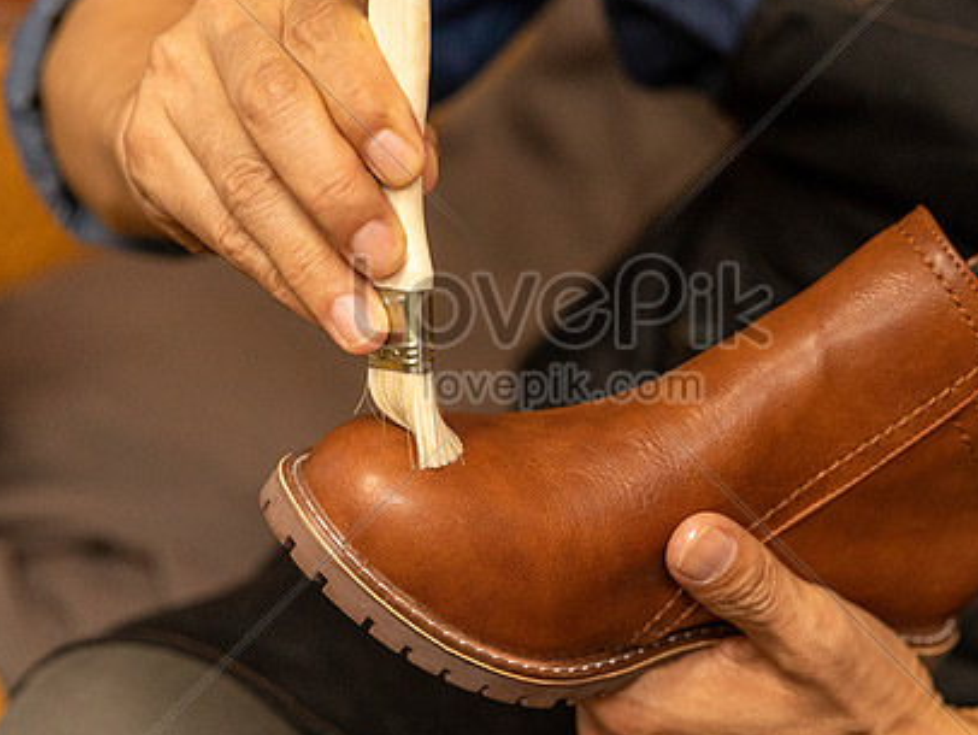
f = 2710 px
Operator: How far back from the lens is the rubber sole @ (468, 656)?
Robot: 960mm
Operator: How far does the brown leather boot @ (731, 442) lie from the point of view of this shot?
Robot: 996mm
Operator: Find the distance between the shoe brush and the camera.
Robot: 931mm
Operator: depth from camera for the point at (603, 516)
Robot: 977mm
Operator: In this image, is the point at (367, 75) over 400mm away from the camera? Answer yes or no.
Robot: yes
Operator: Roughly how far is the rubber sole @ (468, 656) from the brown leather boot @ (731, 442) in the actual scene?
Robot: 126mm
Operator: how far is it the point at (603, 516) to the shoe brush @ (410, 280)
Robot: 118mm
